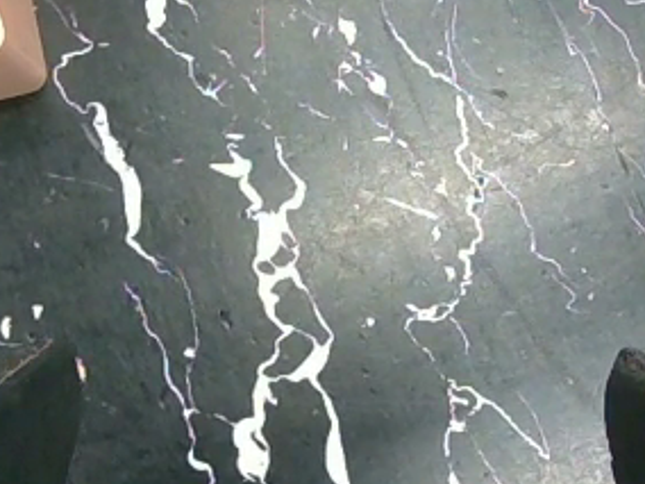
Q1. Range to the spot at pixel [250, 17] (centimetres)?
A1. 31.3

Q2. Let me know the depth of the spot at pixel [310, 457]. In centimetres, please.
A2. 29.5

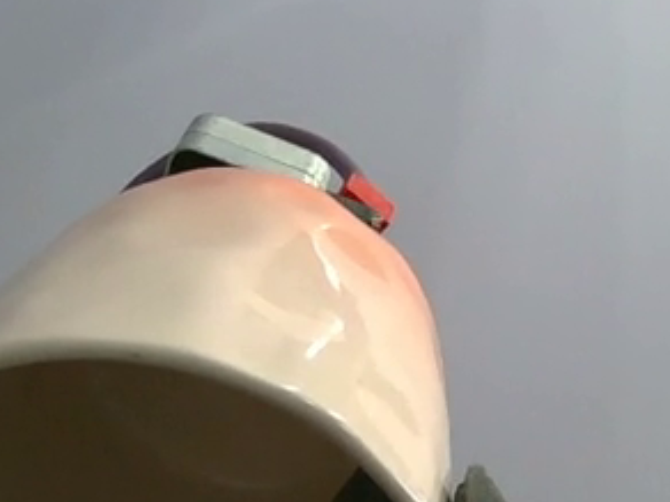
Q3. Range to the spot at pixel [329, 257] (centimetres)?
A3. 13.7

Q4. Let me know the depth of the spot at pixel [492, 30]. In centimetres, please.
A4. 74.6

